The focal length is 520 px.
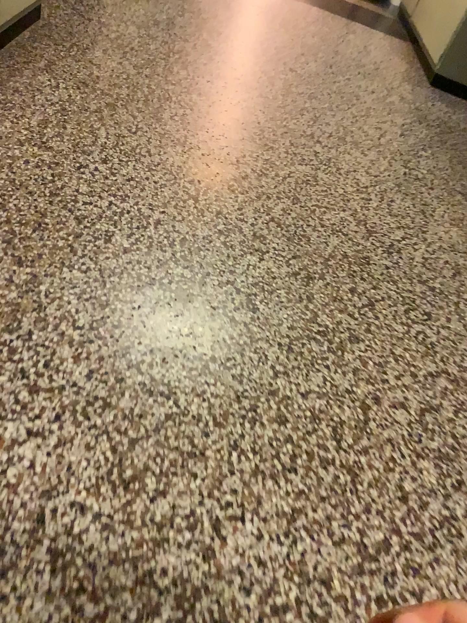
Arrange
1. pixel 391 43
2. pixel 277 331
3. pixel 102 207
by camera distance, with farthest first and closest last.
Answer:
1. pixel 391 43
2. pixel 102 207
3. pixel 277 331

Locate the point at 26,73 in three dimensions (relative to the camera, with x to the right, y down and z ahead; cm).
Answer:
(-98, -110, 245)

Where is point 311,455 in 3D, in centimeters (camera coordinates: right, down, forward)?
(22, 42, 145)

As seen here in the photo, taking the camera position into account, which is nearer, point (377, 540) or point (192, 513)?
point (192, 513)

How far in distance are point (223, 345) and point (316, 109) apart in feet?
7.11

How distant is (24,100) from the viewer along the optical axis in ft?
7.49

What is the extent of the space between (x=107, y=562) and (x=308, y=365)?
33.7 inches

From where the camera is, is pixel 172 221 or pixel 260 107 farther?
pixel 260 107

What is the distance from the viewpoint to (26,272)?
161 cm

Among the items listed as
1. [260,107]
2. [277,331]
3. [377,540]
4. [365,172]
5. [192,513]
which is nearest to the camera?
[192,513]

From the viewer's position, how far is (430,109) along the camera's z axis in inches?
153

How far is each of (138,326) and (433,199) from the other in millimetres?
1937

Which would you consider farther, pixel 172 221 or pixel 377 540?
pixel 172 221

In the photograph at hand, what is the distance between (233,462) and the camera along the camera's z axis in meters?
1.37

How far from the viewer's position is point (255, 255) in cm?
201

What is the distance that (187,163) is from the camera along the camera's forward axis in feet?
7.68

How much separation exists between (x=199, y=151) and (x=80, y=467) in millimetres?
1663

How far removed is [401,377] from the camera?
1772mm

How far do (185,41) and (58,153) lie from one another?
5.58 feet

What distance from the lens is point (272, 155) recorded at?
2.63m

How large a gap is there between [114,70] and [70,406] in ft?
6.82

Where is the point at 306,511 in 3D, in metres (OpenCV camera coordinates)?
(0.19, 0.53, 1.33)

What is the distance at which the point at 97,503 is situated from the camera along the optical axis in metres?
1.19
